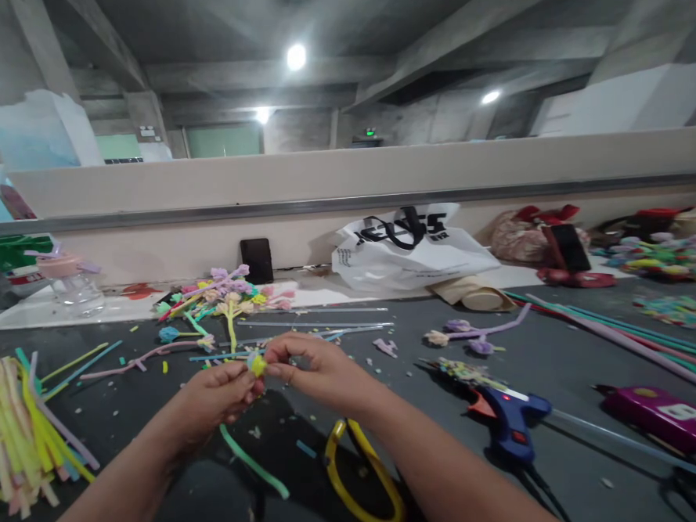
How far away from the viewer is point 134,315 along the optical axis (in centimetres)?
42.6

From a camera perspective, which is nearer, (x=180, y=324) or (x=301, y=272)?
(x=180, y=324)

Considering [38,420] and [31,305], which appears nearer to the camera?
[38,420]

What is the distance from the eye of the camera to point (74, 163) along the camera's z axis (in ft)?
3.955

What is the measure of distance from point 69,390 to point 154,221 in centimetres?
43.9

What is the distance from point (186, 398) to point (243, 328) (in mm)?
267

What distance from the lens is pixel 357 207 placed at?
662 mm

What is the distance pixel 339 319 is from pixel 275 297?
148 mm

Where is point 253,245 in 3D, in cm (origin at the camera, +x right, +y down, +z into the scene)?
(-24.3, -5.5, 62.4)

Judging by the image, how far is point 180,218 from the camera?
18.62 inches

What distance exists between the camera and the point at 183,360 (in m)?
0.335

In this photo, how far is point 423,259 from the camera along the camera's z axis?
0.624 meters

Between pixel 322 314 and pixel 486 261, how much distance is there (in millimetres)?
409

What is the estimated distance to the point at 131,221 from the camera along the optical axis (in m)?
0.416

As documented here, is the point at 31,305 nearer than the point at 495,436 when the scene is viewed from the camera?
No

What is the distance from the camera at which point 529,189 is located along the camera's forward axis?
2.857ft

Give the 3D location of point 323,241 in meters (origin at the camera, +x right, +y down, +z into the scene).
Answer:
(-0.067, -0.075, 0.723)

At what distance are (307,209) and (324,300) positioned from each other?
291 mm

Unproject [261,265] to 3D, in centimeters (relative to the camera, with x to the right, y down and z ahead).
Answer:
(-22.8, 1.6, 64.5)

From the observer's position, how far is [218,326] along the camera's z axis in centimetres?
43.6

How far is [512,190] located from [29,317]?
1304 mm
